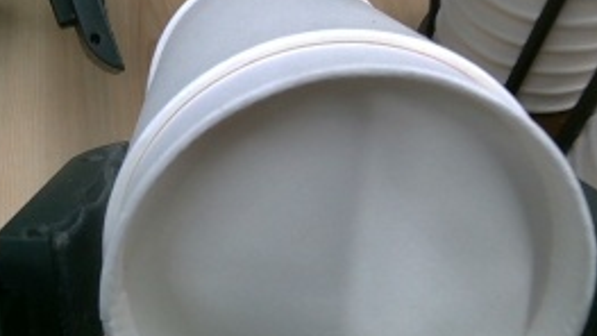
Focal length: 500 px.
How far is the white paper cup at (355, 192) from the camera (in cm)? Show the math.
Real size ≈ 6.1 cm
Endpoints: (114, 192), (579, 192)
Apparent size = 579 - 114 = 465 px
Distance from the camera = focal length * real size / apparent size = 500 * 6.1 / 465 = 6.6 cm
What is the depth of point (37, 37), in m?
0.33
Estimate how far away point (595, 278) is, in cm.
7.0
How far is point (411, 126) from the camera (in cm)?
6.3
